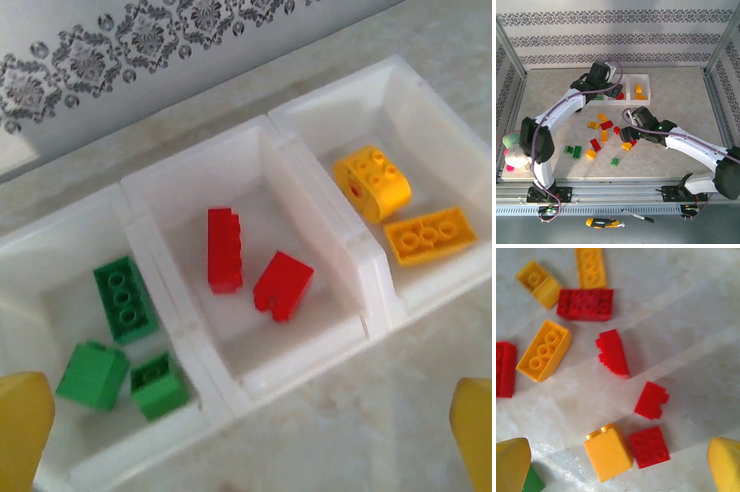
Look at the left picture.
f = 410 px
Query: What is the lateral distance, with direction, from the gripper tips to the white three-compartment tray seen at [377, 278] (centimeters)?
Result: About 8.1 centimeters to the right, I think.
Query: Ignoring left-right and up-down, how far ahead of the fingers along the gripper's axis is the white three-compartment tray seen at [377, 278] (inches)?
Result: Close to 6.1 inches.
